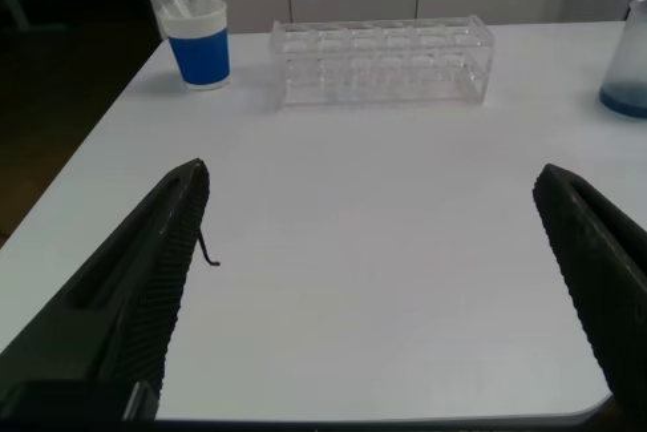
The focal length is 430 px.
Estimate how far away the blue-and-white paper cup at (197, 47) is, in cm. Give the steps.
True size ≈ 6.5 cm
Opposite edges: (175, 56), (226, 36)
Size in the image = √((226 − 175)² + (56 − 36)²) = 55 px
Depth = focal length × true size ÷ size in the image = 430 × 6.5 ÷ 55 = 50.8 cm
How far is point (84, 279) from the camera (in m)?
0.08
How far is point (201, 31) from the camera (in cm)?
48.1
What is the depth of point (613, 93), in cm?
45.7
